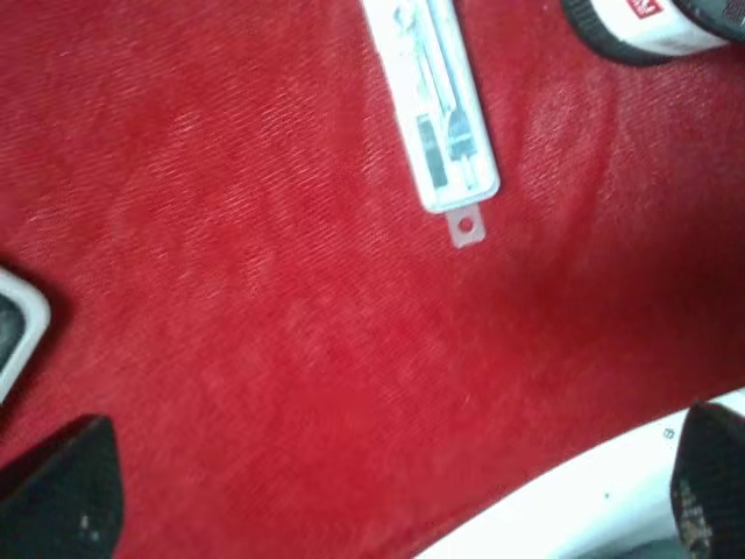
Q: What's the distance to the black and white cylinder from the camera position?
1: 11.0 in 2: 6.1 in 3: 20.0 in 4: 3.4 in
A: 1
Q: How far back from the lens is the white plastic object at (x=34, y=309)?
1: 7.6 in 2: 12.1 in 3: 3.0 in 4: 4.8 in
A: 2
